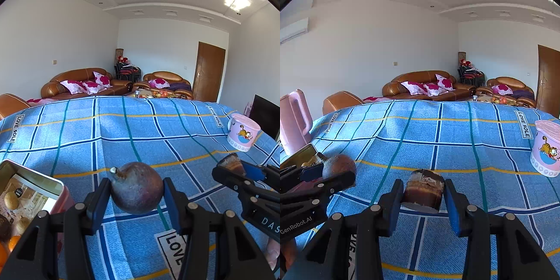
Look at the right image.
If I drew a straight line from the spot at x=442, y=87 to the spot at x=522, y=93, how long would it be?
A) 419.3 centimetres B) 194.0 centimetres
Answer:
B)
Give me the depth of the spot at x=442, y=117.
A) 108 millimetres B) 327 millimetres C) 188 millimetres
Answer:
B)
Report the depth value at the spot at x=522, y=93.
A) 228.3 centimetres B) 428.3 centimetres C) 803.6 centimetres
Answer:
A)
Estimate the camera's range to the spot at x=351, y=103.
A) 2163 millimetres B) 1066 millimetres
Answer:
B)
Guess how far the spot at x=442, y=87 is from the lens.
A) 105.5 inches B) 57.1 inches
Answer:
A)
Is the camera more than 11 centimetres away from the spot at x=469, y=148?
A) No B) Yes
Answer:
B)
